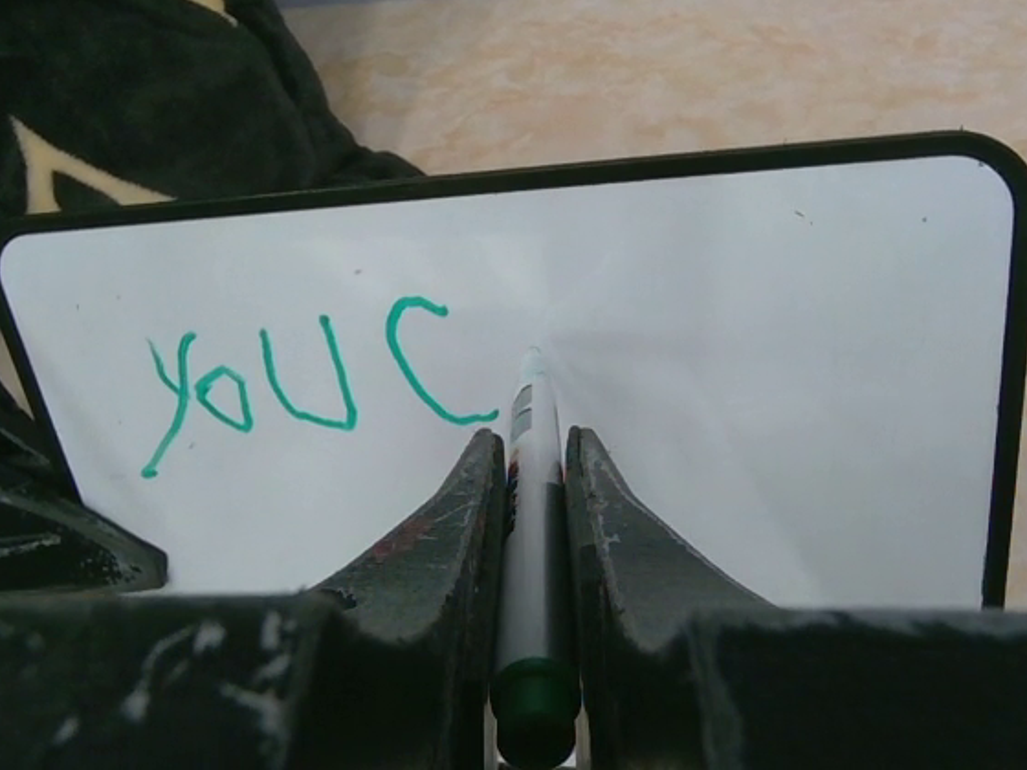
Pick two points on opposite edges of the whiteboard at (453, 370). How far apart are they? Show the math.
Real span ~ 29.9 cm
Opposite edges: (21, 370), (1022, 370)
Span in pixels = 1022 - 21 = 1001 px
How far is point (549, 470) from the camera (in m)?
0.135
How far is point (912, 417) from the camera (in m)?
0.209
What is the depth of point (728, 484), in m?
0.227
